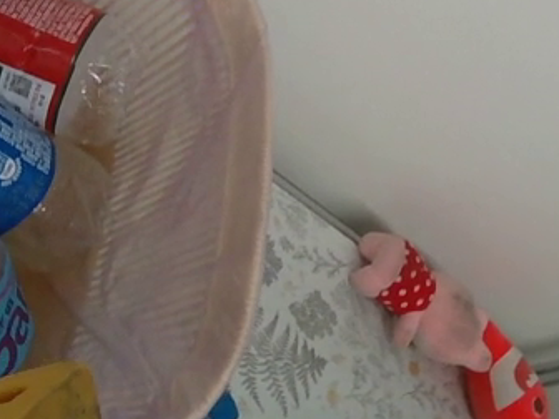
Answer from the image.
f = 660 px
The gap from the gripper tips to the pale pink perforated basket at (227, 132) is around 213 mm.
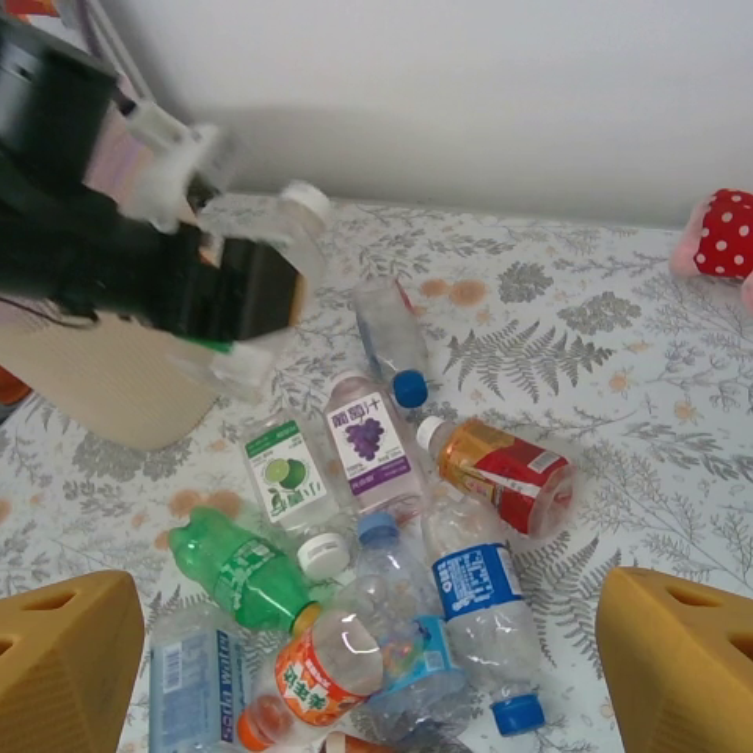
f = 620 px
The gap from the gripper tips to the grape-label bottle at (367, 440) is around 439 mm.
